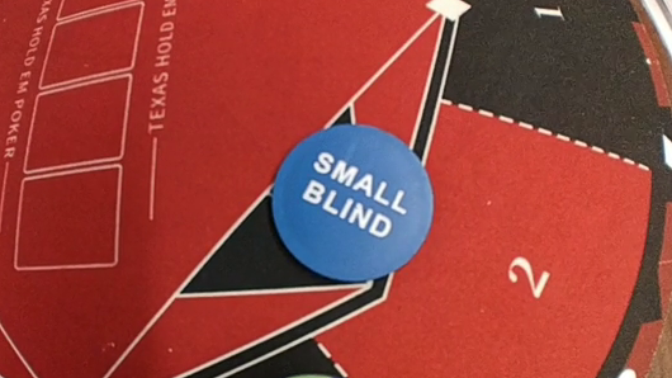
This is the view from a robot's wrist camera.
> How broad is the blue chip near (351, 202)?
4.8 cm
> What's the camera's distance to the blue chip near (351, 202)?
12.6 cm
